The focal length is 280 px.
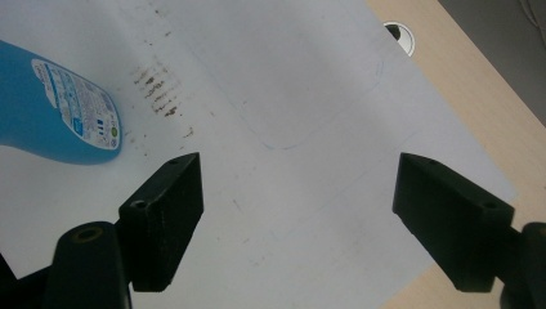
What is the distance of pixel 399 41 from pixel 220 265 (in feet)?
1.13

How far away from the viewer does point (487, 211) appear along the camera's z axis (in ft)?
0.21

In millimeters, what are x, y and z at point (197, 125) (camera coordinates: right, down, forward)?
(-85, -33, 319)

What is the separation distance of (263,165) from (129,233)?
248 mm

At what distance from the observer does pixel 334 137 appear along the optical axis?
318mm

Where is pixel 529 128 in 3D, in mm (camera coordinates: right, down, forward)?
(314, -32, 339)

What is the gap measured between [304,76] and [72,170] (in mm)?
284

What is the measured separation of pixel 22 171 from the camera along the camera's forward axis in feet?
1.03

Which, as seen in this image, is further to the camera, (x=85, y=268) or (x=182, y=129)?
(x=182, y=129)

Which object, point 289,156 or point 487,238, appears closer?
point 487,238

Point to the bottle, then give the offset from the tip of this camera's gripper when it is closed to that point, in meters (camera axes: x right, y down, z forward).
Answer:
(52, 110), offset (-0.178, -0.040, 0.101)

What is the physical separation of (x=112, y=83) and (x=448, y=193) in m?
0.35

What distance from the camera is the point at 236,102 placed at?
32.1 cm

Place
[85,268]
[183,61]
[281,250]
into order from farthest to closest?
[183,61], [281,250], [85,268]

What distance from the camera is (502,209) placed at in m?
0.07

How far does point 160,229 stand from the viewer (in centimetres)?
7.0

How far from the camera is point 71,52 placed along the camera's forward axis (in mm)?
327

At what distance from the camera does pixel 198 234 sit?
306 millimetres
